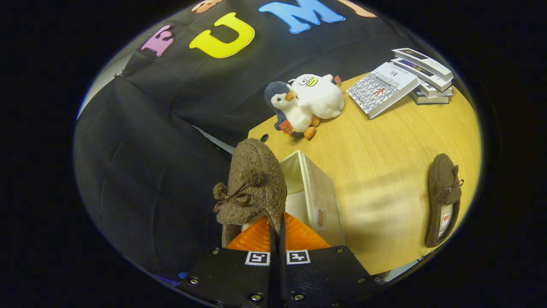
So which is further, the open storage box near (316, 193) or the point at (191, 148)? The point at (191, 148)
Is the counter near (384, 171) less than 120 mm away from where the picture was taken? No
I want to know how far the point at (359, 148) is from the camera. Roughly 346 mm
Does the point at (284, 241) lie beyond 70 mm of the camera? Yes
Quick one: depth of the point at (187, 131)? Roughly 797 mm
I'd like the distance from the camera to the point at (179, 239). Roughly 501 mm
